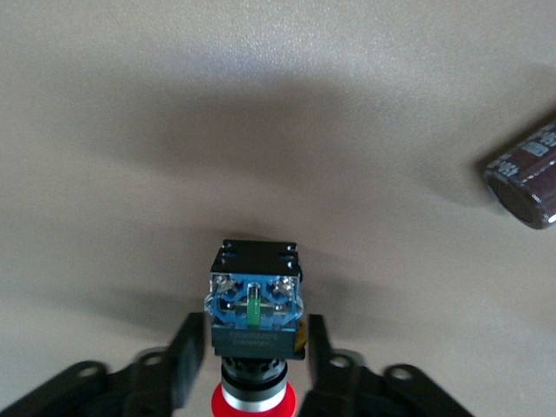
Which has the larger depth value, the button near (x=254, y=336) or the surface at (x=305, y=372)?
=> The surface at (x=305, y=372) is the farther one.
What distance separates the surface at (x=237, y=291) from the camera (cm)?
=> About 12.4cm from the camera.
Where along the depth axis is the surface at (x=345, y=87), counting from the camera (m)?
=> About 0.127m from the camera.
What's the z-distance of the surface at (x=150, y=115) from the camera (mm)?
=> It's about 131mm away.
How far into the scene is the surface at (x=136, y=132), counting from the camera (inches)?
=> Estimated at 5.2in.
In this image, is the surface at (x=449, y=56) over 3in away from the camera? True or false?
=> true
